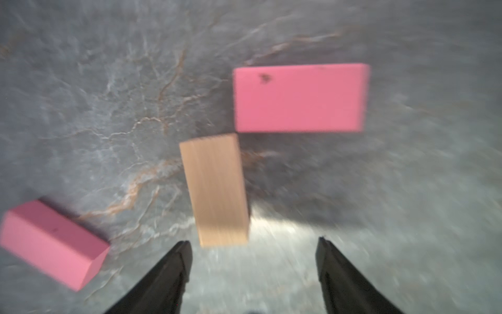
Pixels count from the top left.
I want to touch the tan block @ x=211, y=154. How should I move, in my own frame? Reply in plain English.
My fingers reach the tan block @ x=211, y=154 once I move 22 millimeters to the left, 46 millimeters up and 20 millimeters forward.

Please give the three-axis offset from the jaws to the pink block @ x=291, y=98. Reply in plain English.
From the current fingertip position, the pink block @ x=291, y=98 is reached by moving 19 millimeters to the right, 72 millimeters up and 24 millimeters forward.

